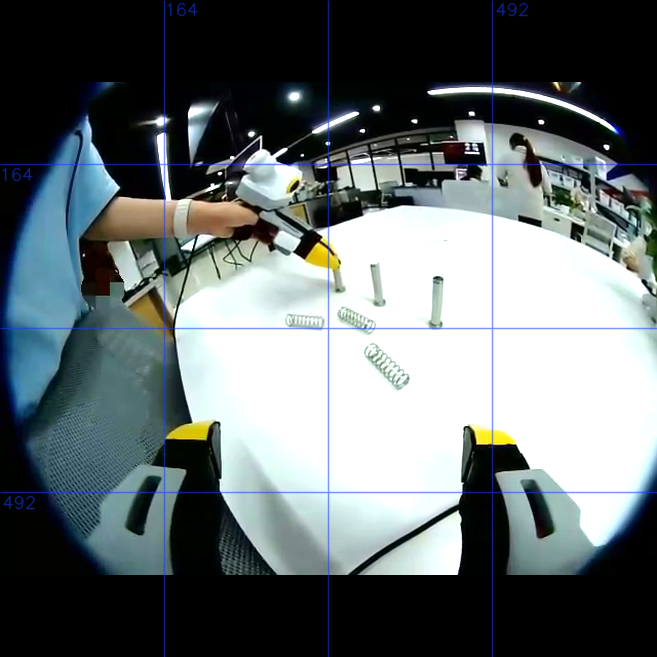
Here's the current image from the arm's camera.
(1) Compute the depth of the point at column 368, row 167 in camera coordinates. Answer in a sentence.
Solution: The point at column 368, row 167 sits 14.4 ft from the camera.
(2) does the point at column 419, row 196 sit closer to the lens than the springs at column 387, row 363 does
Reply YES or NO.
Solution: NO
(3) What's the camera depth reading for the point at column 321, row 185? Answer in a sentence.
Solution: The estimated depth of the point at column 321, row 185 from the camera is 14.0 ft.
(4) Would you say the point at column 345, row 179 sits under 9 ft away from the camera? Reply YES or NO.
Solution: NO
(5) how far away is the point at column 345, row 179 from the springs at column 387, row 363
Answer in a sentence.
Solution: The springs at column 387, row 363 and the point at column 345, row 179 sit about 20.1 ft from each other.
